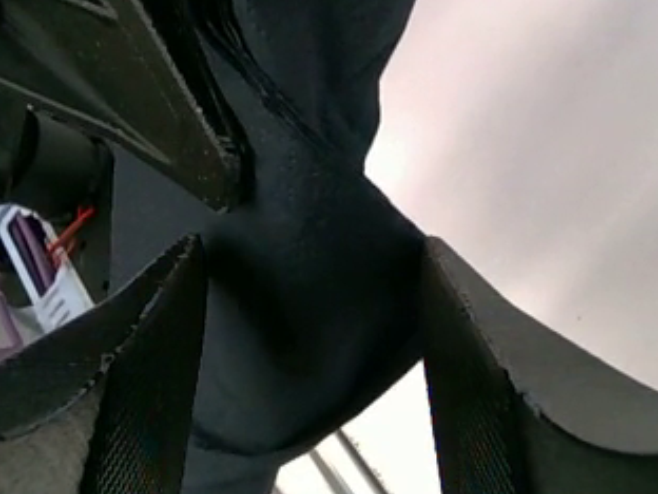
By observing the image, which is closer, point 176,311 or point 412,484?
point 176,311

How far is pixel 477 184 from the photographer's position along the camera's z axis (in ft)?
1.374

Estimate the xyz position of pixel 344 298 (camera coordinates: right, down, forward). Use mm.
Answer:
(3, 8, 137)

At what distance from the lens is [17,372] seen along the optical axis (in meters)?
0.088

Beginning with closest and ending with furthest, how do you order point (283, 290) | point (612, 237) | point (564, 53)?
point (283, 290), point (612, 237), point (564, 53)

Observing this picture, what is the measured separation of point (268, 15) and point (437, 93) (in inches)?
13.61

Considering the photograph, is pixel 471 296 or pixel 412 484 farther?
pixel 412 484

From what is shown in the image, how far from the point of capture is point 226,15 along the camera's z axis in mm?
116

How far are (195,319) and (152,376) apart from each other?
3.1 centimetres

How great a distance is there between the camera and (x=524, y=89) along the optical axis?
0.416 m

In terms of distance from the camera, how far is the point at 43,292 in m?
0.575

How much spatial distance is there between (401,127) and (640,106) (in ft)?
0.415

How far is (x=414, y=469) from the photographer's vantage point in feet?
1.317

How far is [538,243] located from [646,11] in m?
0.125

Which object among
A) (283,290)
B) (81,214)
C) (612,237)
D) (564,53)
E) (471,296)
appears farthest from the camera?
(81,214)

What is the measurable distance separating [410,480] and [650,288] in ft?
0.467

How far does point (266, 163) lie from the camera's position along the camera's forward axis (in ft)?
0.421

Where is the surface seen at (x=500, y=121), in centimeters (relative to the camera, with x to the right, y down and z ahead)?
(8.8, -6.5, 41.9)

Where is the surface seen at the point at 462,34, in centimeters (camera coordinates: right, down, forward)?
(7.4, -11.6, 44.4)

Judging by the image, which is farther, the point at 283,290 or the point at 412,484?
the point at 412,484

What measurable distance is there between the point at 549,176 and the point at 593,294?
0.061m

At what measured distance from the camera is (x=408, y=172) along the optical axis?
17.41 inches

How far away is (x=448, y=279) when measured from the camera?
0.124 metres
